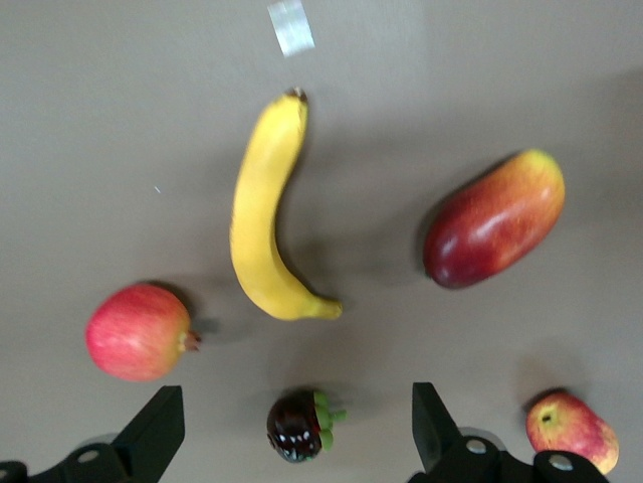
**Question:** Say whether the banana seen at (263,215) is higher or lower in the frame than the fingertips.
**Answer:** In the frame, the banana seen at (263,215) appears higher than the fingertips.

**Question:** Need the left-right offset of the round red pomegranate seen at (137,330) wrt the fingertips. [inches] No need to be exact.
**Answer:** Estimate: 5 in left.

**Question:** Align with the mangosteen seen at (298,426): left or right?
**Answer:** For the mangosteen seen at (298,426), it's left.

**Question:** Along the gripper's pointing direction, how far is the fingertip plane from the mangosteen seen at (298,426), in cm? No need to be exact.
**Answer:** 18 cm ahead.

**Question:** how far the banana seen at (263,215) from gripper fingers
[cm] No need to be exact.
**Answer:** 16 cm.

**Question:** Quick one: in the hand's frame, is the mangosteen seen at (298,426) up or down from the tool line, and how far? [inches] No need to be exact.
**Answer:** It's 5 in down.

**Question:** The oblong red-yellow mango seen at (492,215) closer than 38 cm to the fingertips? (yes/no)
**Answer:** yes

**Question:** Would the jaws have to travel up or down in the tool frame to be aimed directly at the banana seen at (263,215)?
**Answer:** Move the gripper up.

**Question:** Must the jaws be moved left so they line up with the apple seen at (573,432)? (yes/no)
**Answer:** no

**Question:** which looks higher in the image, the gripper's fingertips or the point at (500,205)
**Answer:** The point at (500,205) is higher in the image.

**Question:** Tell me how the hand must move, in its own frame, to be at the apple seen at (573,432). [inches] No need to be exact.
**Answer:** Shift 9 in right, 5 in down and 7 in forward.

